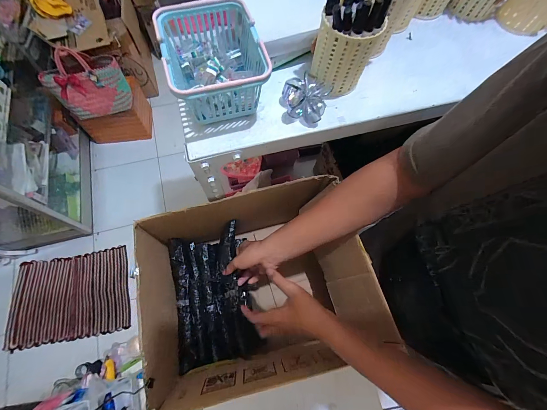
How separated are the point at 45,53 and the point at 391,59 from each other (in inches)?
61.24

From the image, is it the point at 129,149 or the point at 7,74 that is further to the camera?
the point at 129,149

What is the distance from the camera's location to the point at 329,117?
0.403m

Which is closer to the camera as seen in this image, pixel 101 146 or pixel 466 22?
pixel 466 22

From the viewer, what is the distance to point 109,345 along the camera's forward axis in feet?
3.845

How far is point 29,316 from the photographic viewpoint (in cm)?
119.6

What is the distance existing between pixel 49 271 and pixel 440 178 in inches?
66.32

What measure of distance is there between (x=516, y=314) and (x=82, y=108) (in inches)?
63.45

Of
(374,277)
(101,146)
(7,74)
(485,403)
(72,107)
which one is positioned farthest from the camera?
(101,146)

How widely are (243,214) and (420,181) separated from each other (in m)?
0.358

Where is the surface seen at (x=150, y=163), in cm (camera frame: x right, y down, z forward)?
(-76.4, -25.5, 155.1)

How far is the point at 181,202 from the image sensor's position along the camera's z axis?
4.442 feet

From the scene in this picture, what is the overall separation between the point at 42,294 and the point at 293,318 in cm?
146.9

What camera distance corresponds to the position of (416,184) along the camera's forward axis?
35.5cm

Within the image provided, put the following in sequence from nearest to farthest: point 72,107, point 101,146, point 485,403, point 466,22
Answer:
point 485,403 < point 466,22 < point 72,107 < point 101,146

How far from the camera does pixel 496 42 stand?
0.485 meters

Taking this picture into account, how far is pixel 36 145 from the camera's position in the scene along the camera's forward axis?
1.058 meters

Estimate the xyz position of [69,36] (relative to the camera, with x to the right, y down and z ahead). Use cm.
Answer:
(-98.3, -81.0, 118.6)

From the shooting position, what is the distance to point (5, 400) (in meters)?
1.080

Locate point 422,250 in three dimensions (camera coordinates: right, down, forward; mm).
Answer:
(239, 74, 425)

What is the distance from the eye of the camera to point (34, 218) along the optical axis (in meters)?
1.066

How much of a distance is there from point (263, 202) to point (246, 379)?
0.321m
